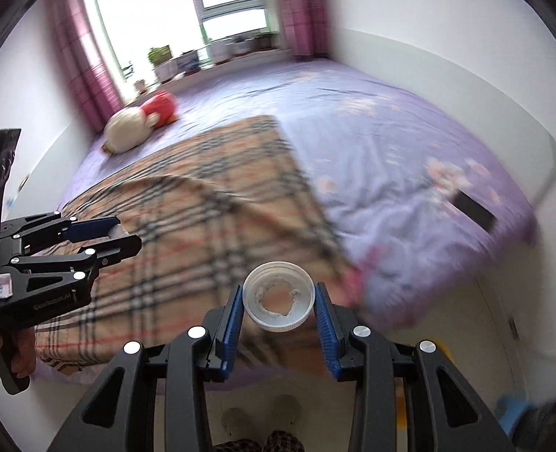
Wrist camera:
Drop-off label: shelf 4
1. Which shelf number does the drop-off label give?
The label gives shelf 4.
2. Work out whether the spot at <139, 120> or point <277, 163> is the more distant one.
The farther one is the spot at <139, 120>.
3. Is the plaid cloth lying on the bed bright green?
No, it's brown and dark.
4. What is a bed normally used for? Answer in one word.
Sleeping
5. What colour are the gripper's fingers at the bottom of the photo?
The gripper's fingers are black.
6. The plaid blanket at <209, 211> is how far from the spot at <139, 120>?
Close to 120.3 centimeters.
